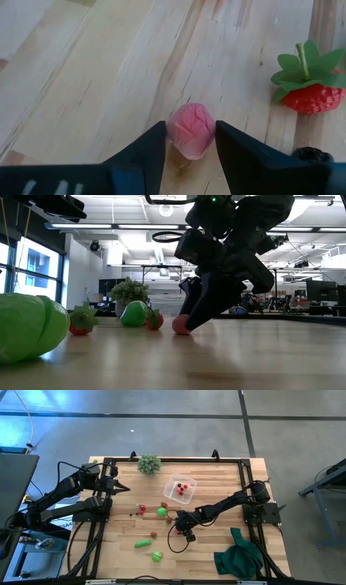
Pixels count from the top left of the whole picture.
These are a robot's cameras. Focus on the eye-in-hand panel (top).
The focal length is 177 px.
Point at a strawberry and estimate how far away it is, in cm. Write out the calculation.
Location: (313, 97)
Edge pixels: (308, 40), (308, 113)
Size in the image = 113 − 40 = 73 px
True size ≈ 4.5 cm
Depth = focal length × true size / size in the image = 177 × 4.5 / 73 = 10.9 cm
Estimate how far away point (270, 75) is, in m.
0.125
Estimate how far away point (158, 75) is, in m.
0.129
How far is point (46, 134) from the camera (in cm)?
11.9
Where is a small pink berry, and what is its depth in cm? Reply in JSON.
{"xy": [190, 130], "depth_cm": 9.5}
